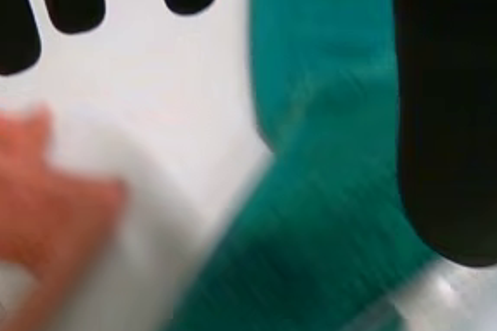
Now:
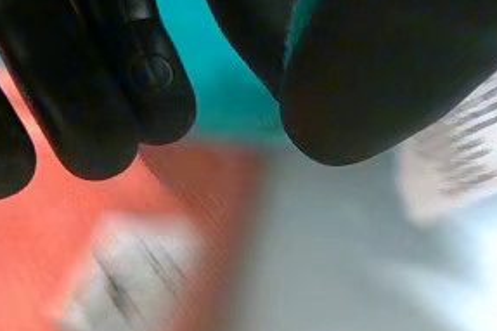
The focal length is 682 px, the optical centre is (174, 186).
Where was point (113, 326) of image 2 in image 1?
out of view
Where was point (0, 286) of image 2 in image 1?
out of view
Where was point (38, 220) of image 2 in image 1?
out of view
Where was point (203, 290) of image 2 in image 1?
out of view
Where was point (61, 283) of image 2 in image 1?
out of view
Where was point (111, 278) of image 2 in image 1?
out of view
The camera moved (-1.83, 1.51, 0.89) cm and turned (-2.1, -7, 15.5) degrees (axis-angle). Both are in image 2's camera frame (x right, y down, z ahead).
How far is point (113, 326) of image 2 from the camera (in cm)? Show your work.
Match in image 1: out of view, so can't triangulate
Depth ≈ 19.3 cm
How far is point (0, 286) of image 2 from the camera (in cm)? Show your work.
Match in image 1: out of view, so can't triangulate
Depth ≈ 23.0 cm
